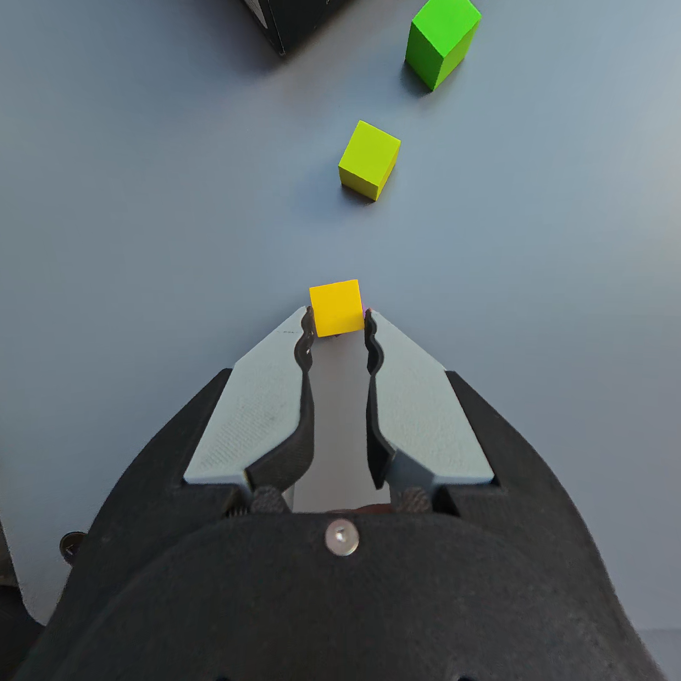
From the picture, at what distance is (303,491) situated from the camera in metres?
0.22

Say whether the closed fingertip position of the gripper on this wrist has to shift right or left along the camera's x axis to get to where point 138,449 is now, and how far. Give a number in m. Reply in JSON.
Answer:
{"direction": "left", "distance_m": 0.154}

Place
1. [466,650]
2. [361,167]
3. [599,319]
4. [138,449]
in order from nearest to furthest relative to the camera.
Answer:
[466,650], [361,167], [599,319], [138,449]

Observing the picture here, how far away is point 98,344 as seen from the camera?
0.21 m

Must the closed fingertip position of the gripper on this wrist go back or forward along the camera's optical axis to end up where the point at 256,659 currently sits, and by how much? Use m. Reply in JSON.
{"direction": "back", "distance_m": 0.115}

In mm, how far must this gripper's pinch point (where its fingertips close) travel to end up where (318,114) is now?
128

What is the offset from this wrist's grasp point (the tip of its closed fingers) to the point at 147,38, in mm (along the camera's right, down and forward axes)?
(-118, -171, 22)

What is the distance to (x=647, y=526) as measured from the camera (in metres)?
0.20

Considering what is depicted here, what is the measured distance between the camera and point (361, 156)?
15.5 centimetres

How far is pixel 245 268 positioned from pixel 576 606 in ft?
0.66

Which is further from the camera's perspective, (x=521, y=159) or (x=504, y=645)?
(x=521, y=159)

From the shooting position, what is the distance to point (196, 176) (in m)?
0.19

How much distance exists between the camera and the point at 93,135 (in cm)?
18.6

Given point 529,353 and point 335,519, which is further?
point 529,353

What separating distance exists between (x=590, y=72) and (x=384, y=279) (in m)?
0.16

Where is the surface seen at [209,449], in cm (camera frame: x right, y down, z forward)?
(-3.2, 2.6, 6.9)

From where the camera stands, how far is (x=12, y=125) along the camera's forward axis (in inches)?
7.38

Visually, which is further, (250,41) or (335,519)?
(250,41)

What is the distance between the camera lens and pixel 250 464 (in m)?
0.07

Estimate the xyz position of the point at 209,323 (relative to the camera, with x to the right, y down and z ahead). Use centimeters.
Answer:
(-9.2, -1.2, 20.1)

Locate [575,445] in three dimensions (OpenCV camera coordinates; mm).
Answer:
(163, 73, 198)

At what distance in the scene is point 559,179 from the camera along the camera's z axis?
0.17 metres

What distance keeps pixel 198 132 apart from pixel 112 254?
10.0 centimetres

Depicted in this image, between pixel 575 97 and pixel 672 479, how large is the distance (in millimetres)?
256

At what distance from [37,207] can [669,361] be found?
432 millimetres

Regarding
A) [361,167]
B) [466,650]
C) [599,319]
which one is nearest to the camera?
[466,650]
